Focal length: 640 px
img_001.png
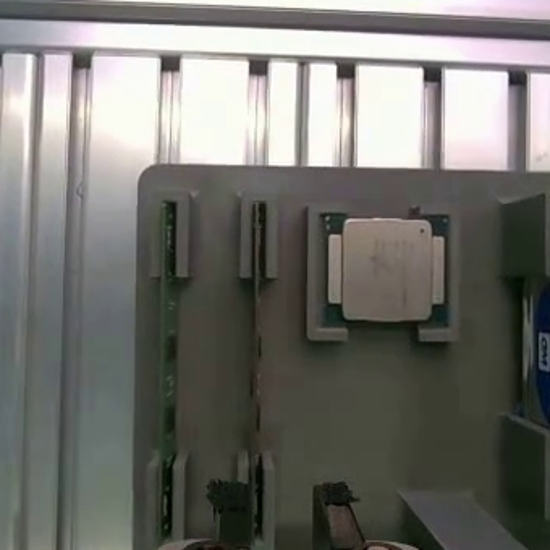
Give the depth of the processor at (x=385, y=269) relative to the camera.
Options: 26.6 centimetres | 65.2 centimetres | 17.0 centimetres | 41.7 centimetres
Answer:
26.6 centimetres
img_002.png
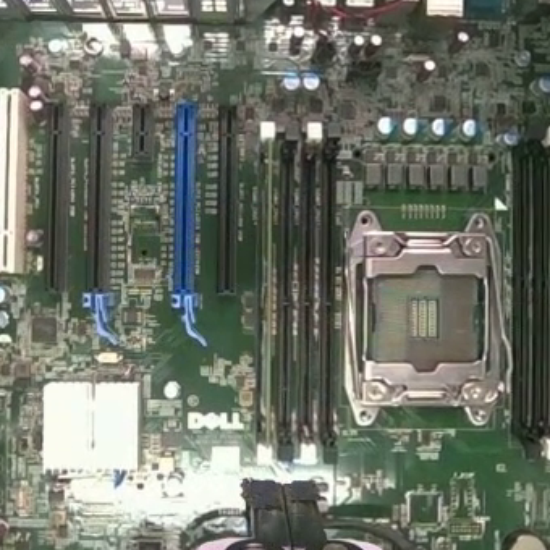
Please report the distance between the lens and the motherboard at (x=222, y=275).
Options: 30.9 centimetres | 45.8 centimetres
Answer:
30.9 centimetres
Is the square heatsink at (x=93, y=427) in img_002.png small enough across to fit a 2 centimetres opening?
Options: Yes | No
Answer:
No
